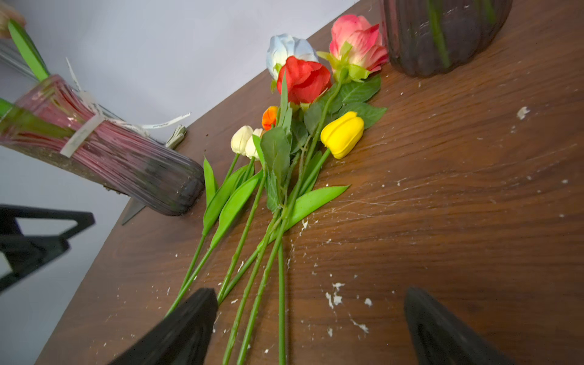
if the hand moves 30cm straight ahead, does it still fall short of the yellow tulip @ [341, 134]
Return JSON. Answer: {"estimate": false}
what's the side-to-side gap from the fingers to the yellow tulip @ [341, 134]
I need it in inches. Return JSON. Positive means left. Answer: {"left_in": -1.6}
